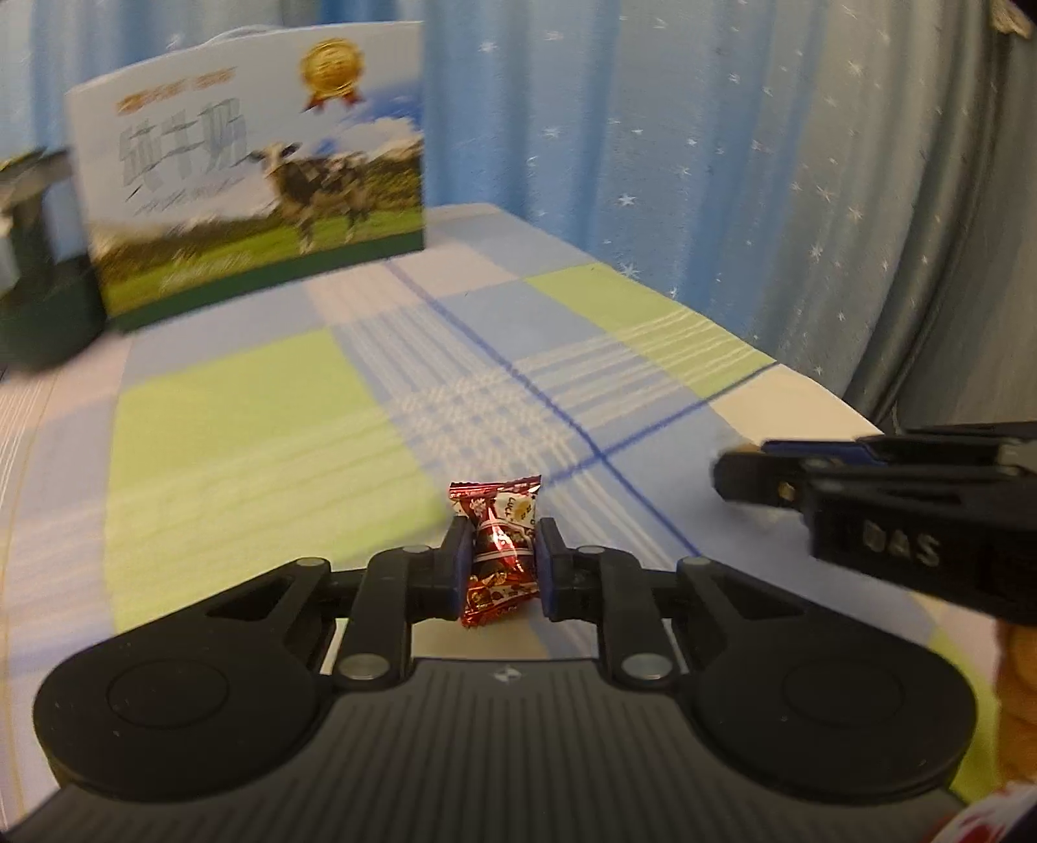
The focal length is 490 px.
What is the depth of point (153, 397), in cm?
22.9
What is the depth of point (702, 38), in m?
0.471
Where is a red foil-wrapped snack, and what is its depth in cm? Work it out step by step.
Pixel: (502, 510)
Opposite edges: (494, 483), (506, 612)
Apparent size = sqrt((506 - 494)^2 + (612 - 483)^2) = 130 px
Actual size ≈ 4.3 cm
Depth = focal length * actual size / apparent size = 490 * 4.3 / 130 = 16.2 cm
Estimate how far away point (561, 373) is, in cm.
26.0
